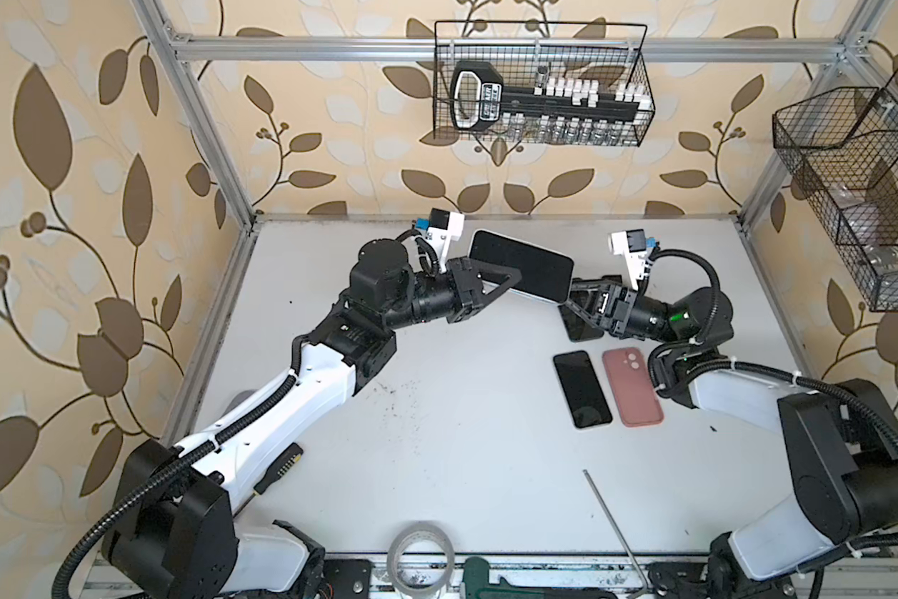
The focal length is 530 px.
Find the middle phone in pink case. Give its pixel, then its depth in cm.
(586, 404), 93.3 cm
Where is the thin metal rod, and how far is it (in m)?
(644, 582), 0.755 m
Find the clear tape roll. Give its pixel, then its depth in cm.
(421, 594), 73.0 cm
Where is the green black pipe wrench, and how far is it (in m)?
(477, 590), 0.739 m
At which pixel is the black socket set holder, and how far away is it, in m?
(479, 101), 0.851 m
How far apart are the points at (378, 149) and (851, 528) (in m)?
0.966
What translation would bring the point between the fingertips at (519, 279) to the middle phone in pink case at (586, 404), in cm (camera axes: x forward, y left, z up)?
22.6, -14.3, -22.5
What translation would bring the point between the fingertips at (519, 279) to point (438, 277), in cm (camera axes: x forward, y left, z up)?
-4.0, 10.7, 0.2
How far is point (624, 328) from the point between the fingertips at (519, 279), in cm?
15.1
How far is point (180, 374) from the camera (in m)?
1.015
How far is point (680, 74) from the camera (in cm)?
98.6
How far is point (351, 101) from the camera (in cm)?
103.0
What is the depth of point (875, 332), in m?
0.887
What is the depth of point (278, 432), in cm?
48.4
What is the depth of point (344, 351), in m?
0.574
